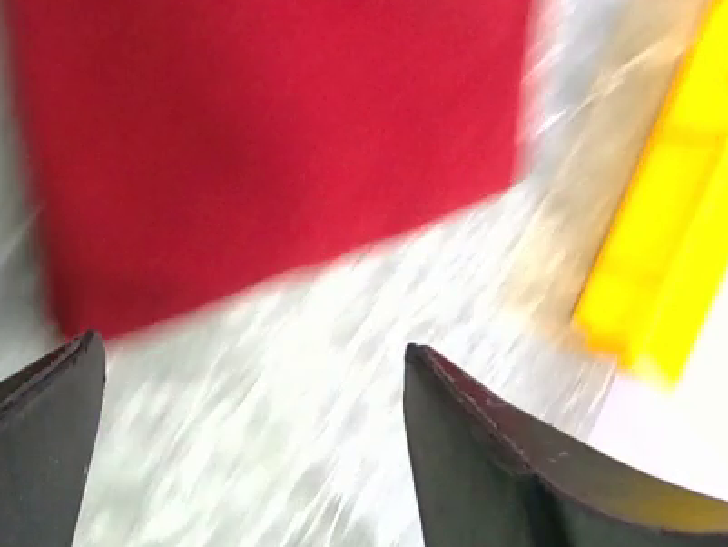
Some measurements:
Measured from the fingertips, the red cloth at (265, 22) is 4.0 in away.
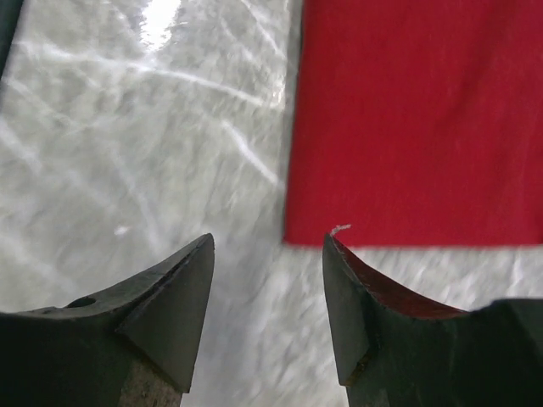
Measured from the fingertips, the red cloth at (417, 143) is 4.3 in away.
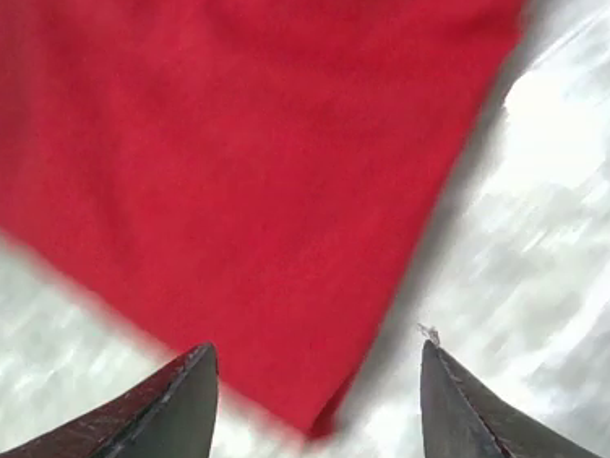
Measured from the fingertips, the red cloth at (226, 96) is 5.9 in away.
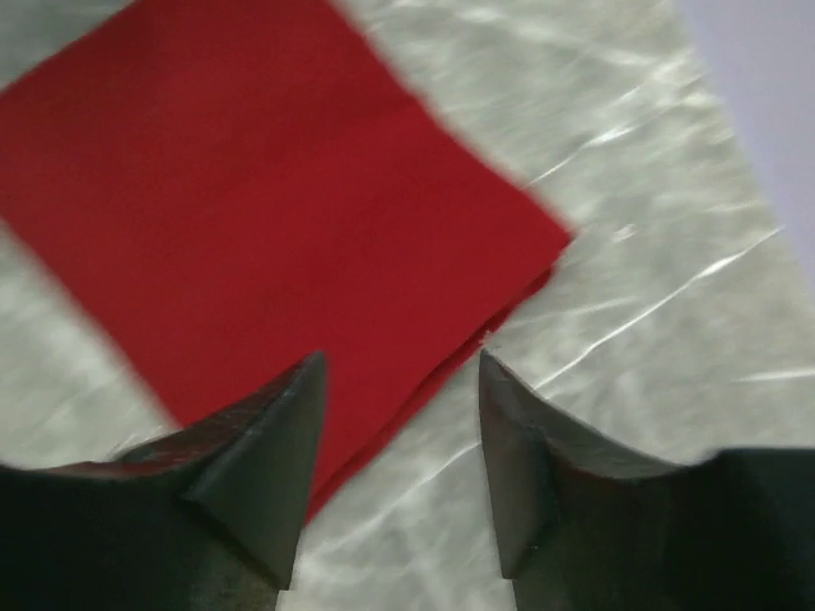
Measured from the fingertips, the red cloth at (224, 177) is 6.8 in away.
